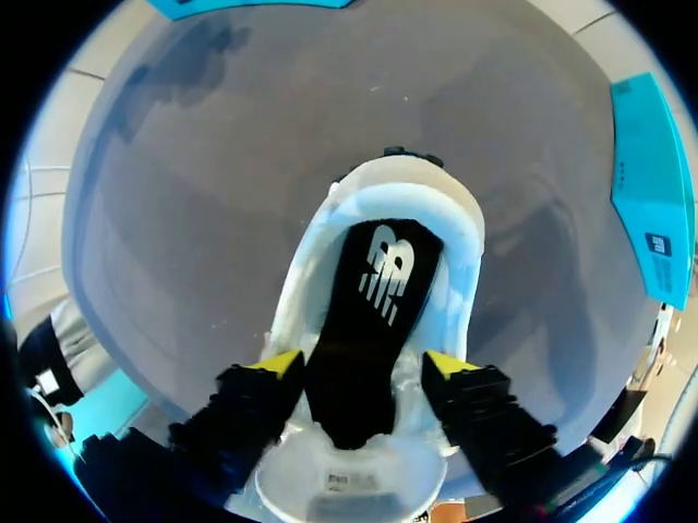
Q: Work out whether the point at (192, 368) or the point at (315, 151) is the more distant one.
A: The point at (192, 368).
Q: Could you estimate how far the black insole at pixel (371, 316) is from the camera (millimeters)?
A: 143mm.
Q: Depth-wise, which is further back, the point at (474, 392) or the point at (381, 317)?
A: The point at (381, 317).
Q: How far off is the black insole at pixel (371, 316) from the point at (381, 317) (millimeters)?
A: 6mm.
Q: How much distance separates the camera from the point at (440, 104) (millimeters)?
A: 151mm.
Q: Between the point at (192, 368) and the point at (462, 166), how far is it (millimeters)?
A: 360mm.
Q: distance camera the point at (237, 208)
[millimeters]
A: 168mm.
